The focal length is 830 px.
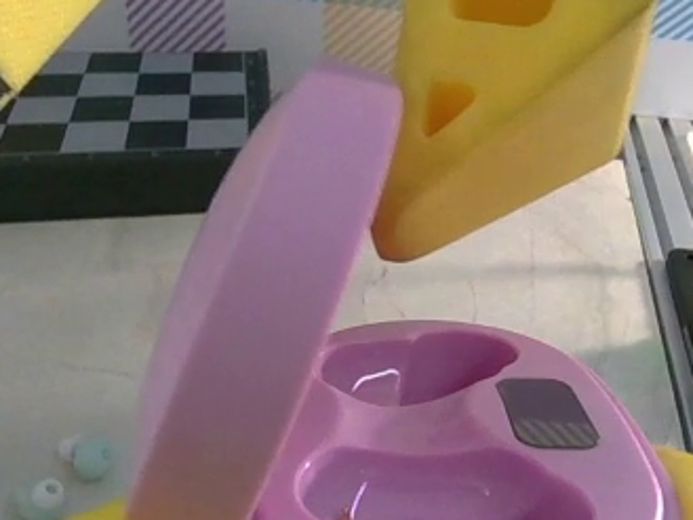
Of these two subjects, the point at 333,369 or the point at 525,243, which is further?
the point at 525,243

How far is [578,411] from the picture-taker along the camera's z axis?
3.18 inches

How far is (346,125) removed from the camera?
63 mm

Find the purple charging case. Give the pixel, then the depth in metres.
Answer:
(464,516), 0.072 metres

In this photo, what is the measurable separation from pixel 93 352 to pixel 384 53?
38.3cm

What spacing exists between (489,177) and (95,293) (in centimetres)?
45.5

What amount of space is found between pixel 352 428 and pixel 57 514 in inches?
13.60

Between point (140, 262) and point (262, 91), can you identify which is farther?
point (262, 91)

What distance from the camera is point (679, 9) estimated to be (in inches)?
25.76

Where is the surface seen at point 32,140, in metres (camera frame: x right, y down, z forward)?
(-0.206, -0.080, 0.571)

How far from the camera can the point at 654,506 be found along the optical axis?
0.067 meters

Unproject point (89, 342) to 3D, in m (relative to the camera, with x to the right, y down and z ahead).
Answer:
(-0.138, 0.044, 0.477)

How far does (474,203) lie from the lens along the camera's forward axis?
3.41 inches

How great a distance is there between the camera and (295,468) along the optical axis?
0.241ft

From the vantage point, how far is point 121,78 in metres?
0.647

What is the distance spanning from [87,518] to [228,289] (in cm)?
3.0

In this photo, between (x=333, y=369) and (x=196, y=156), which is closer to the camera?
(x=333, y=369)

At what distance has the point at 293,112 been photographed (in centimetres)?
6.4
